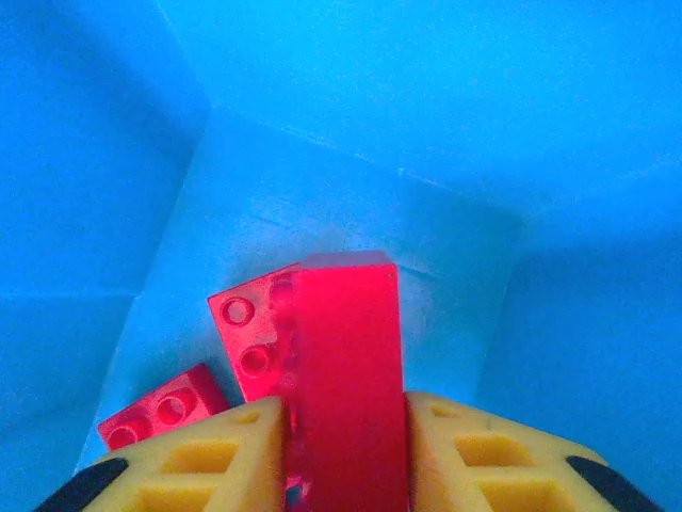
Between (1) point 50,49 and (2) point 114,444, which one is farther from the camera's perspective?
(2) point 114,444

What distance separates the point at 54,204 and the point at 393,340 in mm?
79

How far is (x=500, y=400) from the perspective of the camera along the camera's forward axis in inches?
5.32

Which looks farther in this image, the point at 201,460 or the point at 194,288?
the point at 194,288

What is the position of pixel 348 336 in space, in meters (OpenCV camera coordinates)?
(0.001, 0.015, 0.078)

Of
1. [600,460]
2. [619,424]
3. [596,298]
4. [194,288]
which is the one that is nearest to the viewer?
[600,460]

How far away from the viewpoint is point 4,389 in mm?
94

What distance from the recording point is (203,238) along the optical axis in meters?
0.15

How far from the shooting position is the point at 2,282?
0.08 m

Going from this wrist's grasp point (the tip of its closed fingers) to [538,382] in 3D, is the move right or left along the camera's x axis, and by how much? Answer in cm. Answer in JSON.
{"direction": "right", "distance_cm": 5.5}

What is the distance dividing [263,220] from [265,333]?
0.04 m

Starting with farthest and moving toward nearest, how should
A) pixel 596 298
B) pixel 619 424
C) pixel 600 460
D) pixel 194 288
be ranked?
1. pixel 194 288
2. pixel 596 298
3. pixel 619 424
4. pixel 600 460

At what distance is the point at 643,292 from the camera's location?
92 millimetres

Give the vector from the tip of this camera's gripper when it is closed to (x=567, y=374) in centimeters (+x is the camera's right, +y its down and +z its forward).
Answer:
(5.8, -0.4, 1.5)

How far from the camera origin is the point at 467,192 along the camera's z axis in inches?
5.90

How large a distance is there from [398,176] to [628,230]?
0.07 meters

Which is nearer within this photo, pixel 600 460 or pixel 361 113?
pixel 600 460

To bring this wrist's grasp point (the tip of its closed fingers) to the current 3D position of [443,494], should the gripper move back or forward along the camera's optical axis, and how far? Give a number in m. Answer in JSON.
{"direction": "back", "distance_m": 0.034}

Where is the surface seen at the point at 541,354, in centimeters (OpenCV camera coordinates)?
(5.9, 2.9, 12.2)

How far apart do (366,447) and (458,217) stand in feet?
0.32

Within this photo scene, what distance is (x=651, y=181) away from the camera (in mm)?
98

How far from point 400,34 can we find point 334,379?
0.225 feet

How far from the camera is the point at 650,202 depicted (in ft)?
0.32

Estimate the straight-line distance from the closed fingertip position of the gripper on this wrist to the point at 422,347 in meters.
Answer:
0.06

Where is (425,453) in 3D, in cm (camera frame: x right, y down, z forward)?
(1.4, 3.3, 7.0)

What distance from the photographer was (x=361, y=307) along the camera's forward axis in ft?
0.26

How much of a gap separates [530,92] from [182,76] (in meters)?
0.10
